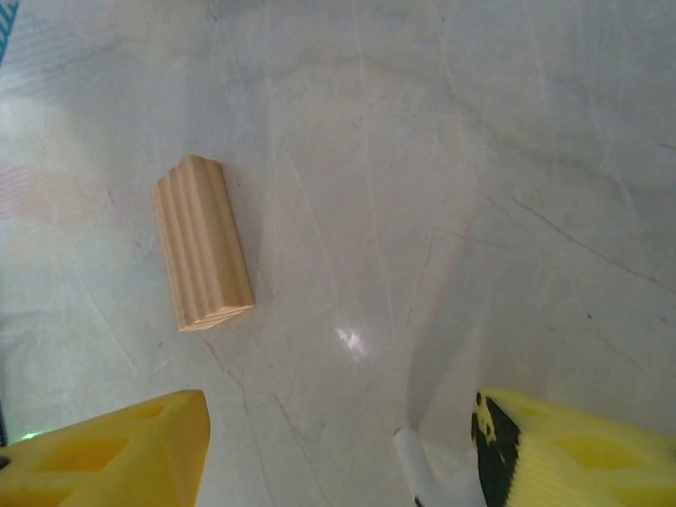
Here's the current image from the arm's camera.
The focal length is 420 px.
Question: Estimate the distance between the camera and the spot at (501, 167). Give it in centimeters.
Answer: Maybe 10.0 cm.

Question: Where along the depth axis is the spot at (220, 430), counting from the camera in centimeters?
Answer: 15.7 cm or so.

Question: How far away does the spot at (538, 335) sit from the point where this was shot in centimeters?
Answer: 9.3 cm or so.

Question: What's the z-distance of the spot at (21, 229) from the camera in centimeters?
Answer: Roughly 30.0 cm from the viewpoint.

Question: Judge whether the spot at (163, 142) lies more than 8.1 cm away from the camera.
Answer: yes

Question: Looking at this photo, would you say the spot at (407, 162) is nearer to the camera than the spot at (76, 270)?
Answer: yes

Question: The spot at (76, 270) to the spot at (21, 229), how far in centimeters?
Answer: About 10.1 cm apart.

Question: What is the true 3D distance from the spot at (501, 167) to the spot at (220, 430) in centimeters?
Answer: 13.4 cm

